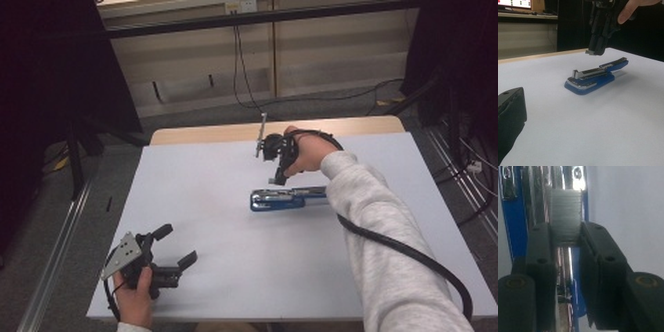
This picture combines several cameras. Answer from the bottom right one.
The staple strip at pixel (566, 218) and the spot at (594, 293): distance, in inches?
Looks like 1.2 inches.

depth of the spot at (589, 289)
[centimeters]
Estimated at 8.6 centimeters.

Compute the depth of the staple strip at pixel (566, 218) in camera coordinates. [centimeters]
Its depth is about 9.7 centimeters.

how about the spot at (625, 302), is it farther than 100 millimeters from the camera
no

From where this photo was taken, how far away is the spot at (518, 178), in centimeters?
I'd estimate 14.6 centimeters.

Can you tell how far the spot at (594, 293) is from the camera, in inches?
Roughly 3.2 inches.

